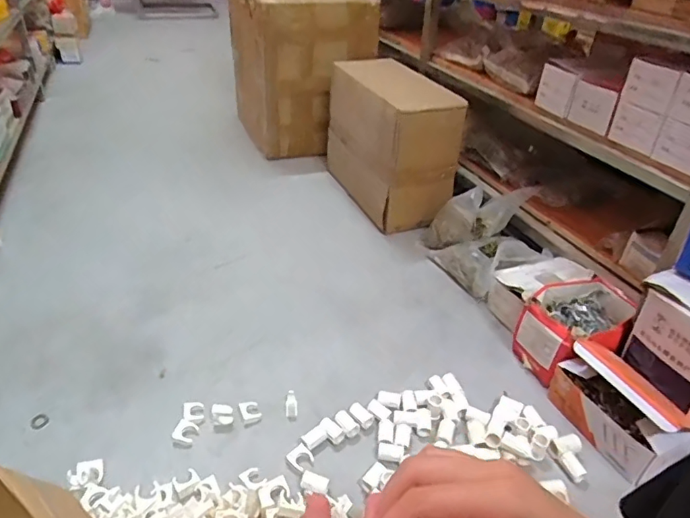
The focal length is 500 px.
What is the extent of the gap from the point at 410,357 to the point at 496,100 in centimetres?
63.3

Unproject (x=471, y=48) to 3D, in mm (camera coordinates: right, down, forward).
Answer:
(313, -522, 1250)

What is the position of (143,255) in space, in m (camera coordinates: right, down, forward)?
(-0.468, -0.007, 1.168)

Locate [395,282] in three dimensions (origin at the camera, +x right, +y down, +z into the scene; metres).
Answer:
(0.114, 0.052, 1.126)

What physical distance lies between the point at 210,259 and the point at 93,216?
0.386 m

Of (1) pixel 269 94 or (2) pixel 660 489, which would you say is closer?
(2) pixel 660 489

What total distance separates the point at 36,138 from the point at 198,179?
0.599 metres

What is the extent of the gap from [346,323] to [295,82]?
2.558 feet

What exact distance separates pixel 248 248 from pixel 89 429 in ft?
1.777

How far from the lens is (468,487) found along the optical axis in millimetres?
224

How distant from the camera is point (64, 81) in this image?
205.4 cm

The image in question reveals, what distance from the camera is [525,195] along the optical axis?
1.177 m

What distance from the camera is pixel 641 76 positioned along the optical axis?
2.624ft

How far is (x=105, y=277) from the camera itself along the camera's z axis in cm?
110.1

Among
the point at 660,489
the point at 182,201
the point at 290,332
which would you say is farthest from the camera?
the point at 182,201

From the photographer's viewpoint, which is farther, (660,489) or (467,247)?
(467,247)

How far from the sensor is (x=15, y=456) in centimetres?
74.4

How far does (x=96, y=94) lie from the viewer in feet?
6.541

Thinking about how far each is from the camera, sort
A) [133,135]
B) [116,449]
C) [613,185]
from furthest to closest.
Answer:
[133,135], [613,185], [116,449]

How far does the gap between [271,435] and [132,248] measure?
63.6cm

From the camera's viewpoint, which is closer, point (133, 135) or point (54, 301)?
point (54, 301)

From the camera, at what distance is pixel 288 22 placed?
1314mm

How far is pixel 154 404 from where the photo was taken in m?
0.815
